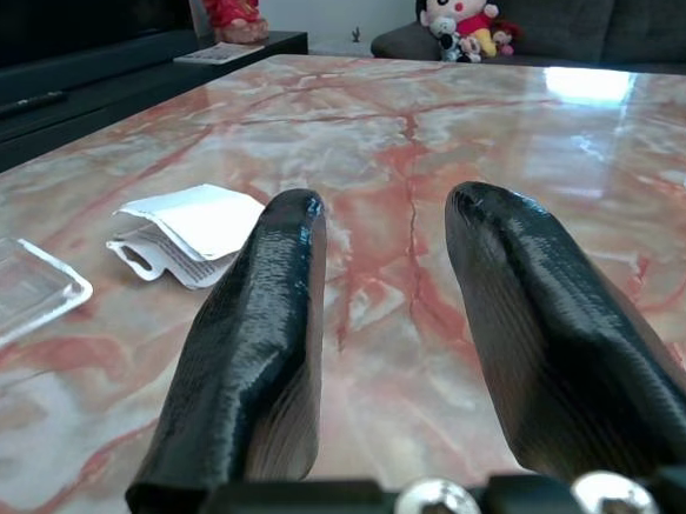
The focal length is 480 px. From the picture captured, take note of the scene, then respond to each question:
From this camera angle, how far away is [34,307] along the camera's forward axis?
283 mm

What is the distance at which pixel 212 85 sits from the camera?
0.700m

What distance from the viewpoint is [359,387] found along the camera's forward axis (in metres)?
0.224

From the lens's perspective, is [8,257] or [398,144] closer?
[8,257]

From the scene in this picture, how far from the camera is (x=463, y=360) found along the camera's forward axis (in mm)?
236

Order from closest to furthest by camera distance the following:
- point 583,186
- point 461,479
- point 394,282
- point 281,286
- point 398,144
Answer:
point 281,286, point 461,479, point 394,282, point 583,186, point 398,144

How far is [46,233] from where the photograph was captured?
35.8 centimetres

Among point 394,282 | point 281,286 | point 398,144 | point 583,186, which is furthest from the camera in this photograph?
point 398,144

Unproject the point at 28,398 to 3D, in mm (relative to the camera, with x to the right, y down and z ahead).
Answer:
(-149, 67, 228)

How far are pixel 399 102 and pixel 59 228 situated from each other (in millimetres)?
402

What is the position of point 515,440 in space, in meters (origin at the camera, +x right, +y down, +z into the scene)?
(0.027, 0.029, 0.076)

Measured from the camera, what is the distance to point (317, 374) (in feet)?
0.226

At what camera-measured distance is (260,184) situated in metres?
0.409

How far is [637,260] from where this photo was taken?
29.9 cm

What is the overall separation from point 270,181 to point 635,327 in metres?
0.374

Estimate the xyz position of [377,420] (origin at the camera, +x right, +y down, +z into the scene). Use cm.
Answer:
(1.5, 7.1, 21.0)

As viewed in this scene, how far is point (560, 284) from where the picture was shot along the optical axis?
0.062 m

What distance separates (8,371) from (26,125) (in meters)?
1.002

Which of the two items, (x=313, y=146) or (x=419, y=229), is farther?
(x=313, y=146)

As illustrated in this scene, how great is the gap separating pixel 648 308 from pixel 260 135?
0.389 m

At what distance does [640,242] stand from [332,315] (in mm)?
215

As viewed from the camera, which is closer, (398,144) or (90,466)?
(90,466)
